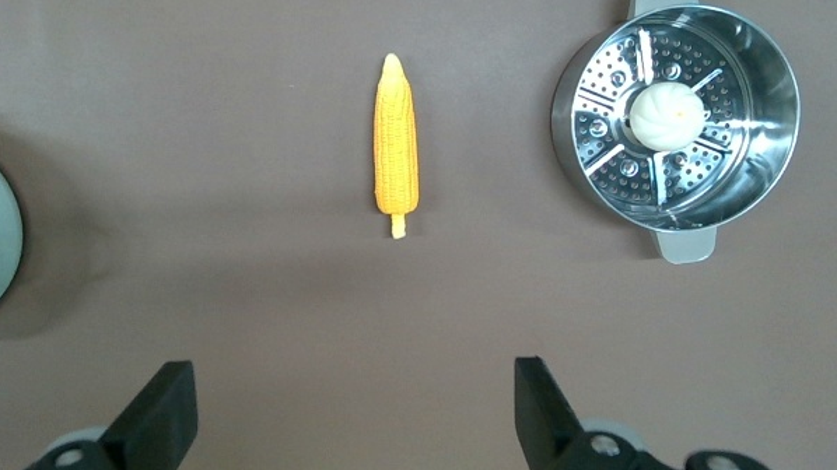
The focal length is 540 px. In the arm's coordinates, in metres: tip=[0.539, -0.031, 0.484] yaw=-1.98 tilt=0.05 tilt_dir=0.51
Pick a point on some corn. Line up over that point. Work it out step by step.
Corn: pixel (396, 189)
Where the gripper would land: (393, 189)
Error right in the picture ≈ 0.004 m
Error up in the picture ≈ 0.001 m
Picture right, in the arm's axes = (cos(yaw), sin(yaw)) = (cos(-1.98), sin(-1.98)) = (-0.398, -0.917)
Picture up, in the arm's axes = (-sin(yaw), cos(yaw)) = (0.917, -0.398)
Move = error right × picture right + error up × picture up = 0.004 × (-0.398, -0.917) + 0.001 × (0.917, -0.398) = (-0.001, -0.004) m
New position = tip + move = (0.539, -0.031) + (-0.001, -0.004) = (0.538, -0.035) m
Distance to move = √((-0.001)² + (-0.004)²) = 0.004 m
Already lined up (within 0.02 m)? 0.004 < 0.02, so yes
